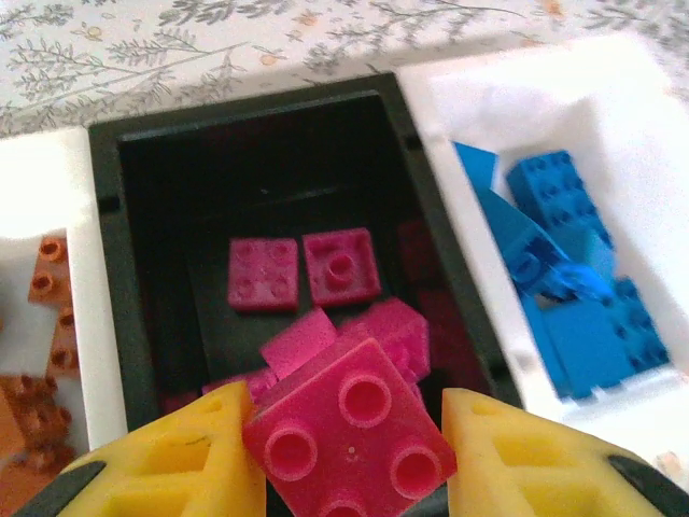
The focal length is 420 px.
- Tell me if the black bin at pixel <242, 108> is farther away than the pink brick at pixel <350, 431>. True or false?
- true
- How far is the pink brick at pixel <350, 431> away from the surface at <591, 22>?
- 34.8 centimeters
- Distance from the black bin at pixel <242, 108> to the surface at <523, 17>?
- 24.1 centimeters
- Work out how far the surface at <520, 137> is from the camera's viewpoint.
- 23.0 centimeters
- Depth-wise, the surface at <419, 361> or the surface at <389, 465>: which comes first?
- the surface at <389, 465>
